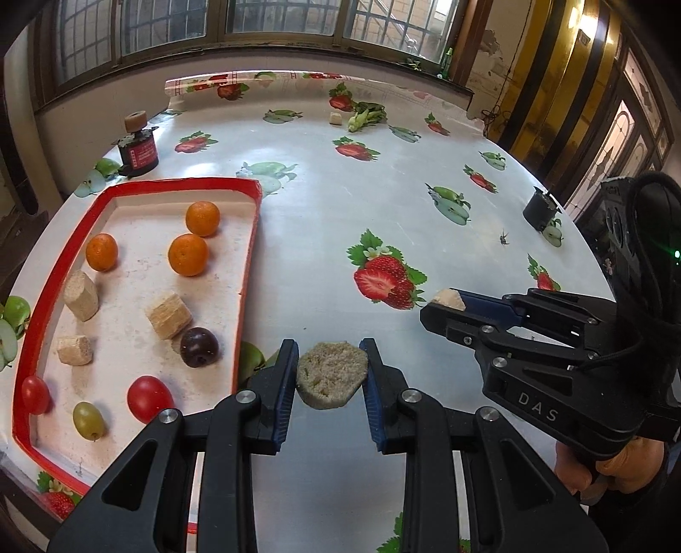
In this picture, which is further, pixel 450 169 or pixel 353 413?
pixel 450 169

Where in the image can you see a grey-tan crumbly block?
[332, 374]

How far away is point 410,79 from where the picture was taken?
1.01 meters

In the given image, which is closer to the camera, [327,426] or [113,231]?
[327,426]

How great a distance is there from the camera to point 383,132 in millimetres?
469

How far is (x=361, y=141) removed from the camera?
1.368 feet

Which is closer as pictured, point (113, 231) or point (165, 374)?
point (165, 374)

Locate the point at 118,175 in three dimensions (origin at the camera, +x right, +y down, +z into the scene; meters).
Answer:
(-0.314, -0.156, 0.279)

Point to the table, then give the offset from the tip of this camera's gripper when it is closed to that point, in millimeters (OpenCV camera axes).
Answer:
[383, 221], offset (63, -99, 155)

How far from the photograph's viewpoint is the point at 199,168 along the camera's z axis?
0.998ft

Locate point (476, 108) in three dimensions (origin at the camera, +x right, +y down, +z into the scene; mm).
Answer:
(861, -982, 1090)

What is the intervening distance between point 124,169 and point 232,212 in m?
0.21

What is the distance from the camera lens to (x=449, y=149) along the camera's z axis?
19.54 inches

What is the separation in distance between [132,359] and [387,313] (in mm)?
209

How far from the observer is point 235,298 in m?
0.20

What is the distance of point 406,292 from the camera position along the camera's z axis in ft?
0.76

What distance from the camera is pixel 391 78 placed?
101.2 cm

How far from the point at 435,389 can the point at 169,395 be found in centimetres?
18.9

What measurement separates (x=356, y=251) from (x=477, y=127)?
71.7 centimetres
